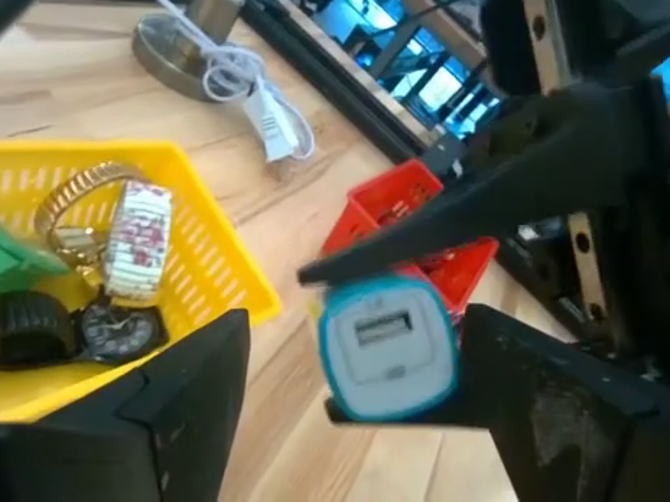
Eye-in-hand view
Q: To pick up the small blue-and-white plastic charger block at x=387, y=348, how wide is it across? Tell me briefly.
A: 0.033 meters wide.
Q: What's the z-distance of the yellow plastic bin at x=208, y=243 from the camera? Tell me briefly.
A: Depth: 0.240 meters.
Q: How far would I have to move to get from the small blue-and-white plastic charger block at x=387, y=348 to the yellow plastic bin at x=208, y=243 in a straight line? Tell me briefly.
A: My estimate is 0.149 meters.
